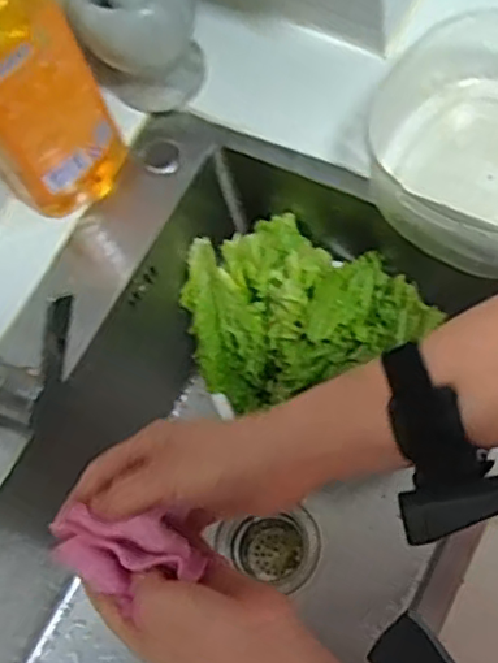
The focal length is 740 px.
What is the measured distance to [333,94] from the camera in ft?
2.520

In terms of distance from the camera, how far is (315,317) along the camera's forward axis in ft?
2.324

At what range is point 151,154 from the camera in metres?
0.775

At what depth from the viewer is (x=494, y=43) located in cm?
70.5

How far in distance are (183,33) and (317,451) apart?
47.0 centimetres

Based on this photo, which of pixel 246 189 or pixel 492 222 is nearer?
pixel 492 222

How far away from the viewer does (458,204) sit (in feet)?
2.224

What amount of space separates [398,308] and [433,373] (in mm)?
341

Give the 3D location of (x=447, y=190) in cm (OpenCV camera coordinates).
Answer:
(18.0, -12.3, 68.2)

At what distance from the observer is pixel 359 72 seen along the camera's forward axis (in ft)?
2.531

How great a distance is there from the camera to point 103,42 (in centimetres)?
72.2

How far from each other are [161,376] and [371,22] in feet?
1.320

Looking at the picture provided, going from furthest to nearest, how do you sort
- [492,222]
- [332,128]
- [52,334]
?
[332,128] → [492,222] → [52,334]

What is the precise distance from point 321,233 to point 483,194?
0.181 m

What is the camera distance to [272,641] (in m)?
0.365

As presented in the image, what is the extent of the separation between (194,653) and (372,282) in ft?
1.406

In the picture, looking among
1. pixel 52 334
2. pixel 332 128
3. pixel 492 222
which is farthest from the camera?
pixel 332 128

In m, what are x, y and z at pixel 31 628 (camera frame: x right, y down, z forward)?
(-0.214, 0.295, 0.737)

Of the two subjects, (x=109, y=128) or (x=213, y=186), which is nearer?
(x=109, y=128)

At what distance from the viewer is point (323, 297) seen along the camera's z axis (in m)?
0.719

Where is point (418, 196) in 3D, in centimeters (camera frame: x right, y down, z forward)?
(15.3, -11.7, 68.3)

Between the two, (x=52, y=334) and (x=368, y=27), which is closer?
(x=52, y=334)

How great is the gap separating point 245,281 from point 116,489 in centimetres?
36.9
